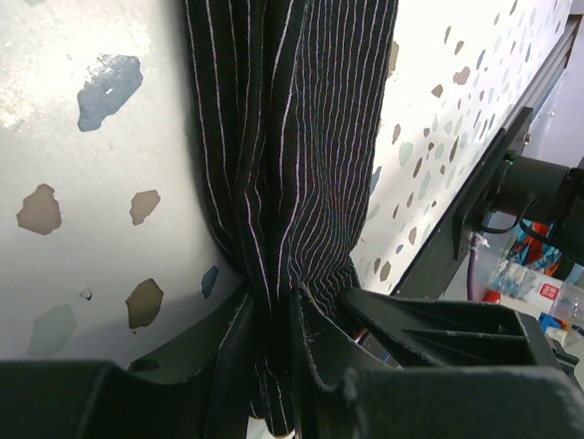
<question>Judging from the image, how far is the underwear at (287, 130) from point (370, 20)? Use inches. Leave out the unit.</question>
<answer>2</answer>
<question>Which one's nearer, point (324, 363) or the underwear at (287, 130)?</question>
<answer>point (324, 363)</answer>
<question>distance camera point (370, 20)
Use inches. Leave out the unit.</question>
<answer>5</answer>
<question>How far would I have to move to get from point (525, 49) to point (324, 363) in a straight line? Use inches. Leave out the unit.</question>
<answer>16</answer>
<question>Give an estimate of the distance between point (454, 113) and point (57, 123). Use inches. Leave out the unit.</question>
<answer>10</answer>
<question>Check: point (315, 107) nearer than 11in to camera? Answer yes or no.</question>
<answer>Yes</answer>
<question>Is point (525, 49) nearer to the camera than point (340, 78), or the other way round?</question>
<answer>point (340, 78)</answer>
